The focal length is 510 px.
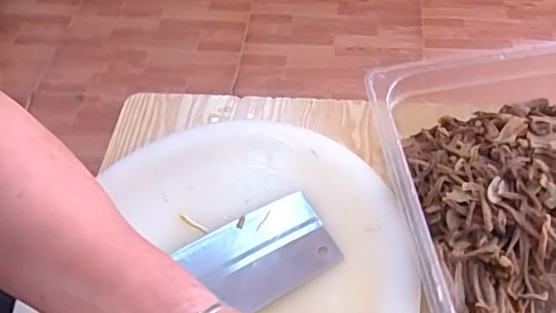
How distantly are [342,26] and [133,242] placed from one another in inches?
57.67

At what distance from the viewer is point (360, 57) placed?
5.371ft

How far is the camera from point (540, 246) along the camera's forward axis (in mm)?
440

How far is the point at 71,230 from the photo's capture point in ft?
1.06

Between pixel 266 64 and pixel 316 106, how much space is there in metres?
1.10

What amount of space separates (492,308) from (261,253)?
224 mm

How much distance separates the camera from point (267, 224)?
0.52 metres

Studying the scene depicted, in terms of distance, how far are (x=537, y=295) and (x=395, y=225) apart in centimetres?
14.9

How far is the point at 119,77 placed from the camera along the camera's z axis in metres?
1.76

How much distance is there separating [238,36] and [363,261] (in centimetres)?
135.3

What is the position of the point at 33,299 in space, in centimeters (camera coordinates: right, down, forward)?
(-13.9, 8.3, 32.9)

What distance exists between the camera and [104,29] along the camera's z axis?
1.82m

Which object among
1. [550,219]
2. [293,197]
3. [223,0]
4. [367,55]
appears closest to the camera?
[550,219]

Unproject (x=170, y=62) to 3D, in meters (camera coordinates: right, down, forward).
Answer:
(-0.336, -0.305, 1.732)

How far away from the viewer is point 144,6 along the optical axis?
74.83 inches

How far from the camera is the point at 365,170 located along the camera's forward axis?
542 mm

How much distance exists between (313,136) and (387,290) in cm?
19.1

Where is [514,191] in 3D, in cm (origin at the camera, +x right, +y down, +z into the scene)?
(22.7, 3.3, 45.8)

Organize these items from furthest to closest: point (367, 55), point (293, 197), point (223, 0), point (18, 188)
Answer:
point (223, 0), point (367, 55), point (293, 197), point (18, 188)

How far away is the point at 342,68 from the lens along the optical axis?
5.408 ft

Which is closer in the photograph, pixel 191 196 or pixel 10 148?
pixel 10 148

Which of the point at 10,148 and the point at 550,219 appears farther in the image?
the point at 550,219

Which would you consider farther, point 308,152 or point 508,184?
point 308,152
